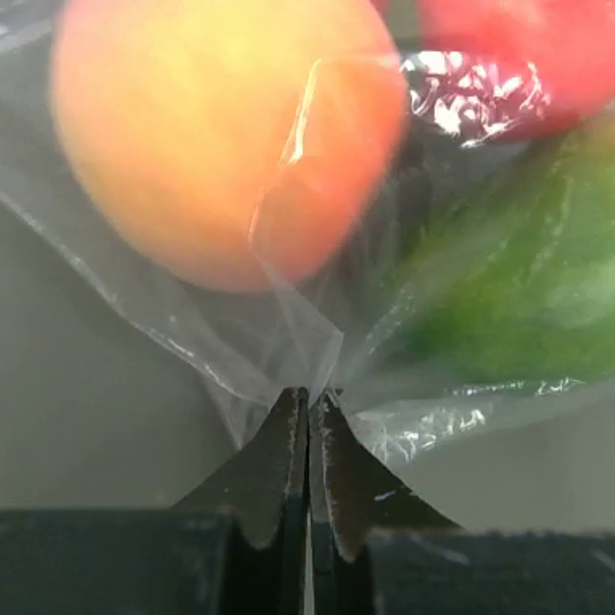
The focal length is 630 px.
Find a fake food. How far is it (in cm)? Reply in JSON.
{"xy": [218, 97], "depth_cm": 11.1}
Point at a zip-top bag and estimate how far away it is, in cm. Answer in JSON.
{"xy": [261, 358], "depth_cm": 15.6}
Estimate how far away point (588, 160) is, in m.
0.139
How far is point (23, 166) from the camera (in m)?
0.159
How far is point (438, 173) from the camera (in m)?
0.148
